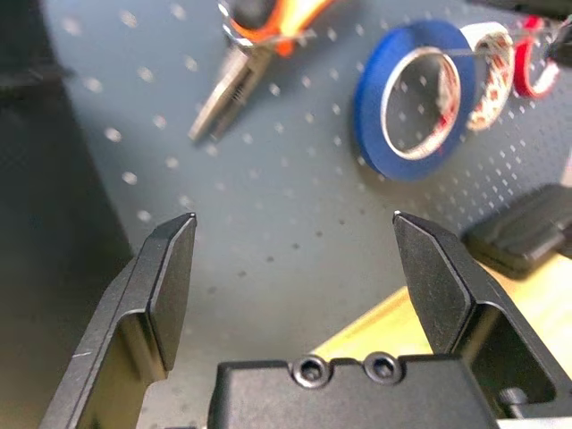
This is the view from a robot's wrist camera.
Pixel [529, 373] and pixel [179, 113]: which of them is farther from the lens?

From the camera's viewpoint, the farther of pixel [529, 373] and pixel [179, 113] is pixel [179, 113].

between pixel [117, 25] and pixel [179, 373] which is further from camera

Out of pixel [117, 25] and pixel [179, 373], the one further from the camera is pixel [179, 373].

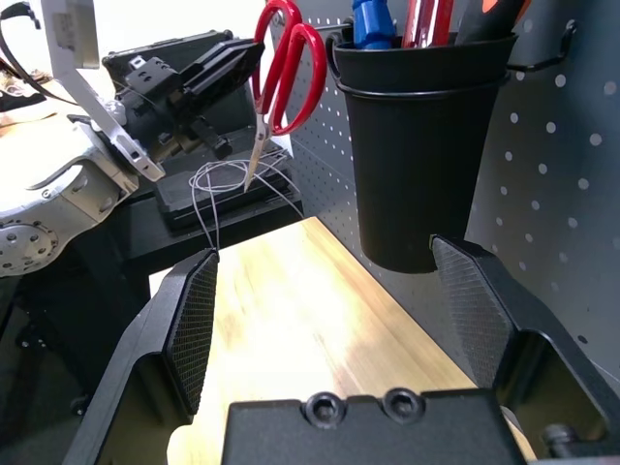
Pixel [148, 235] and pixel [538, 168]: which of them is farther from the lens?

From the camera's viewpoint, the farther of pixel [148, 235] and pixel [538, 168] is pixel [148, 235].

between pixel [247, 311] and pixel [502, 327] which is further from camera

Out of pixel [247, 311] and pixel [502, 327], the one further from the camera is pixel [247, 311].

